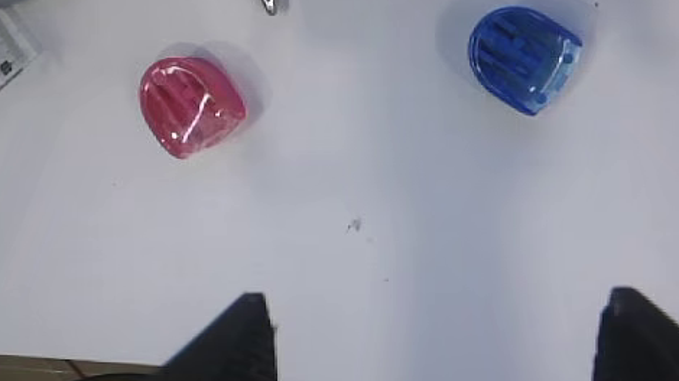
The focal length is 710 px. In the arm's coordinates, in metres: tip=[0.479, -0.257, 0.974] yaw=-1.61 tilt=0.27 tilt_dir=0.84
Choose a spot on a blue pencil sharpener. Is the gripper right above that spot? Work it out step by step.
Blue pencil sharpener: pixel (523, 52)
Spot straight below the gripper: (512, 115)
Error right in the picture ≈ 0.005 m
Error up in the picture ≈ 0.027 m
Picture right, in the arm's axes = (cos(yaw), sin(yaw)) = (cos(-1.61), sin(-1.61)) = (-0.039, -0.999)
Picture up, in the arm's axes = (-sin(yaw), cos(yaw)) = (0.999, -0.039)
Move = error right * picture right + error up * picture up = 0.005 * (-0.039, -0.999) + 0.027 * (0.999, -0.039) = (0.027, -0.006) m
New position = tip + move = (0.479, -0.257) + (0.027, -0.006) = (0.506, -0.263) m
Distance to move = sqrt(0.027^2 + (-0.006)^2) = 0.028 m
Lined up (within 0.02 m)? 0.028 >= 0.02, so no
